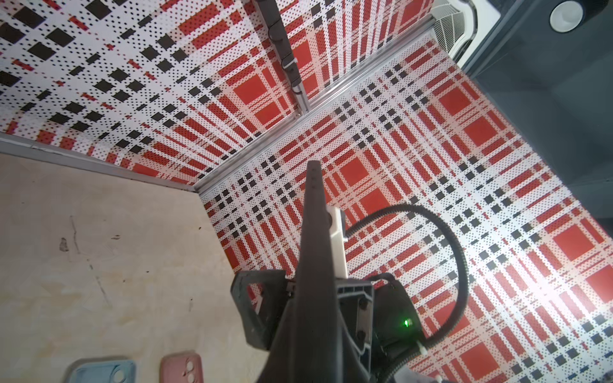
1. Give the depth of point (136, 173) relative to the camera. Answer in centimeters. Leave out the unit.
53.9
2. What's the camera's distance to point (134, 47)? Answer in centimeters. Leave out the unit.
35.5
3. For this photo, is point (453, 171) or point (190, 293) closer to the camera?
point (190, 293)
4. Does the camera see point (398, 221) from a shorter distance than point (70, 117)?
no
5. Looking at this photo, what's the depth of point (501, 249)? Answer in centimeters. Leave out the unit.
59.6
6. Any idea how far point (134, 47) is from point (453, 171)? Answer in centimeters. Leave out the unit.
79.1
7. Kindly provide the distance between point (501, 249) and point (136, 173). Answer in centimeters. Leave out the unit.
98.5
